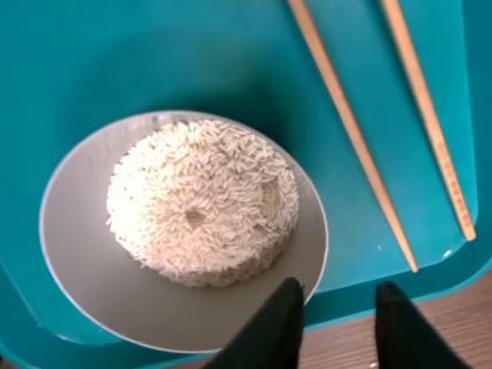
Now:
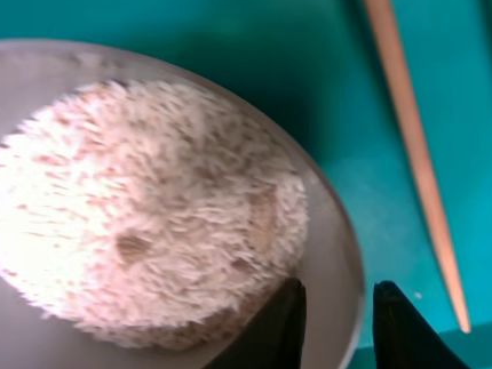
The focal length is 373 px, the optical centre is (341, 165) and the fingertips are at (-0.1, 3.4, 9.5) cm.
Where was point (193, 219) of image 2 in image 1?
[229, 200]
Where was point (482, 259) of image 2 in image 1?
[419, 220]
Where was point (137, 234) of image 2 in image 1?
[197, 210]
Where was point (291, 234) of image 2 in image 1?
[289, 207]
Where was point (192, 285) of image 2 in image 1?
[230, 242]
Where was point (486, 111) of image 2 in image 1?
[405, 121]
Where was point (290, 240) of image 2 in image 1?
[288, 211]
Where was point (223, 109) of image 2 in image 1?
[243, 132]
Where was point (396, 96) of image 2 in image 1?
[341, 117]
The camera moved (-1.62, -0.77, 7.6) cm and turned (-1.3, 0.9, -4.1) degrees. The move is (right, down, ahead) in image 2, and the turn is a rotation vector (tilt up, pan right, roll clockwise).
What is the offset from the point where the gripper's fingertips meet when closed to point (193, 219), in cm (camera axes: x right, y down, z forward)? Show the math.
Match in image 1: (229, 200)
Lens distortion: small
Corrected for the turn = (229, 200) rotated by (1.3, -0.9, 4.1) degrees = (221, 183)
Parallax in y = 183 - 219 = -36 px
Pixels from centre = 183 - 165 = 18 px
Depth = (focal length * move down - pixels from centre * move ahead) / parallax = (373 * (-0.77) - 18 * 7.6) / (-36) = (-287.21 - 136.8) / (-36) = -424.01 / (-36) = 11.8 cm
Right of the camera = (x - centre x) * depth / focal length = (193 - 341) * 11.8 / 373 = -4.7 cm
Down from the camera = (y - centre y) * depth / focal length = (219 - 165) * 11.8 / 373 = 1.7 cm
Offset = (right, down, depth) - fingertips = (-4.7, 1.7, 11.8) - (-0.1, 3.4, 9.5) = (-4.6, -1.7, 2.3) cm
Between the fingers? no
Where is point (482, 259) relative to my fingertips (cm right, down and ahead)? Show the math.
Match in image 1: (419, 220)
Lens distortion: small
Corrected for the turn = (419, 220) rotated by (1.3, -0.9, 4.1) degrees = (409, 216)
Parallax in x = 409 - 482 = -73 px
Pixels from centre = 409 - 341 = 68 px
Depth = (focal length * move right - pixels from centre * move ahead) / parallax = (373 * (-1.62) - 68 * 7.6) / (-73) = (-604.26 - 516.8) / (-73) = -1121.06 / (-73) = 15.4 cm
Right of the camera = (x - centre x) * depth / focal length = (482 - 341) * 15.4 / 373 = 5.8 cm
Down from the camera = (y - centre y) * depth / focal length = (259 - 165) * 15.4 / 373 = 3.9 cm
Offset = (right, down, depth) - fingertips = (5.8, 3.9, 15.4) - (-0.1, 3.4, 9.5) = (5.9, 0.5, 5.9) cm
Between the fingers? no
